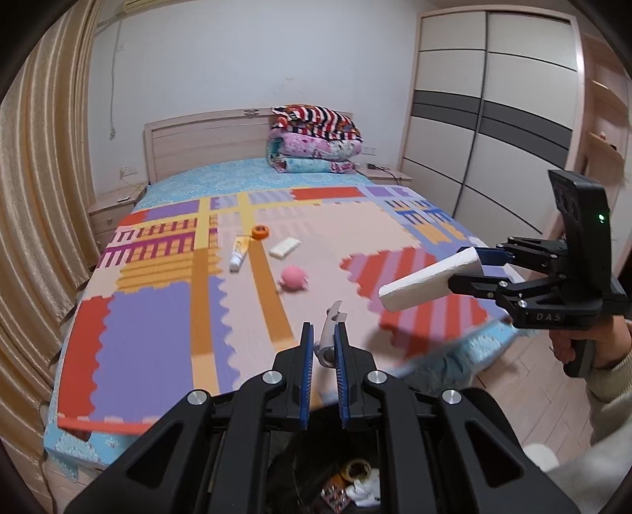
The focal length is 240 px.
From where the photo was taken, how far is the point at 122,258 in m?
0.311

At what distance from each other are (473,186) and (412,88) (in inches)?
48.31

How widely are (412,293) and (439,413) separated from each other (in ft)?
0.508

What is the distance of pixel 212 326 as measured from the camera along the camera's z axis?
0.247 meters

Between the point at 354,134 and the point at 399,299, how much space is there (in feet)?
5.792

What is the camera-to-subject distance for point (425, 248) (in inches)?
16.59

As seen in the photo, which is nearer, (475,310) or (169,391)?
(169,391)

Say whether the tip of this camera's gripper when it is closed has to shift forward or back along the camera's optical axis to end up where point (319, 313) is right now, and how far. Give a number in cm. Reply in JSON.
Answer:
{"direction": "forward", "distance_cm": 15.1}

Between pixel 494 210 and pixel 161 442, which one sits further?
pixel 494 210

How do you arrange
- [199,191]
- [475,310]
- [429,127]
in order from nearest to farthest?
[475,310] → [199,191] → [429,127]

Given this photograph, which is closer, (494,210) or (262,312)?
(262,312)

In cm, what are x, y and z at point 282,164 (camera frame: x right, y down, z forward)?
(-28.7, -75.5, 159.8)

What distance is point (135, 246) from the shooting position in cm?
34.0

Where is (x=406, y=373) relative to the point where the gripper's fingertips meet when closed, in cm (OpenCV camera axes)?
(8.6, 7.0, 9.1)

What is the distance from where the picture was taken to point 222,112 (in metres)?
1.486

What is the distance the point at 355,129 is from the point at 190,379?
1893mm

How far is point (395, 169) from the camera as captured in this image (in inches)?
94.10

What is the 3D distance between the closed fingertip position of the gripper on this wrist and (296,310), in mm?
153

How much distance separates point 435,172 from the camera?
195.6 centimetres

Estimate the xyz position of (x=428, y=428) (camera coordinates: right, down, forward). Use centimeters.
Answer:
(3.6, 5.3, 6.4)

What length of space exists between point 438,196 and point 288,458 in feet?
7.456

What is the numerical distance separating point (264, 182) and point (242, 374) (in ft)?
4.449

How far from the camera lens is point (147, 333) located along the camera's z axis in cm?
22.1

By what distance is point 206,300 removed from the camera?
27.5 centimetres

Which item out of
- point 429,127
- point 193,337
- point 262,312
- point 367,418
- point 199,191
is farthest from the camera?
point 429,127

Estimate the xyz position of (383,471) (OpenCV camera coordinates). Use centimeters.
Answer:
(1.6, 5.3, 4.6)

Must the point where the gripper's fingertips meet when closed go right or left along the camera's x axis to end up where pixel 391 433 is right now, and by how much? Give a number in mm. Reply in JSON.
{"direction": "right", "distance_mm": 19}
